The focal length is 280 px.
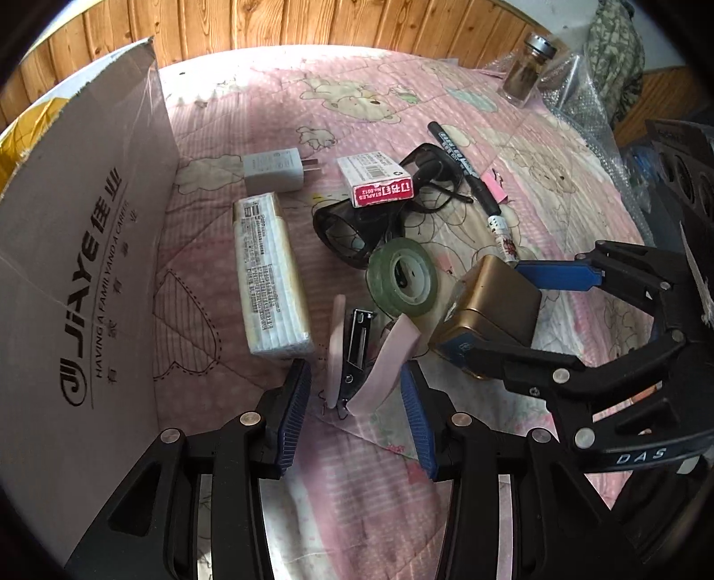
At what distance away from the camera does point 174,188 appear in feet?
0.578

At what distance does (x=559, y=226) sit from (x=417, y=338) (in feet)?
0.797

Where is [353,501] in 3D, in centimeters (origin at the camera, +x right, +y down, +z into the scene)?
(0.0, 11.0, 11.8)

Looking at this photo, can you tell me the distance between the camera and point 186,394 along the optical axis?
12.5cm

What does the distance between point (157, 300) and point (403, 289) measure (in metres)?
0.157

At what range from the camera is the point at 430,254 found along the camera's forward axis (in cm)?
18.9

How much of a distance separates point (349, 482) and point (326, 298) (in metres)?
0.106

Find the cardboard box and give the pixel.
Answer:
(85, 267)

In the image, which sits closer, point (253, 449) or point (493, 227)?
point (253, 449)

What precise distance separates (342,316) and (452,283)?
0.274ft

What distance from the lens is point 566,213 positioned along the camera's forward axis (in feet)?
0.850

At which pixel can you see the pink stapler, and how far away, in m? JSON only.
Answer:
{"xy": [357, 353], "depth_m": 0.148}

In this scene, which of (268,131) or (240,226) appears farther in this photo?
(268,131)

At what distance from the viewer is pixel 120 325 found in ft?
0.319

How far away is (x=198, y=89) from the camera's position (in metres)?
0.241

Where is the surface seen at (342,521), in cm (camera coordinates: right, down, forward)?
(-0.6, 12.2, 11.2)

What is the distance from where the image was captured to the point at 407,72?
1.109 feet

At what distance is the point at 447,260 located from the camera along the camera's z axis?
0.623ft
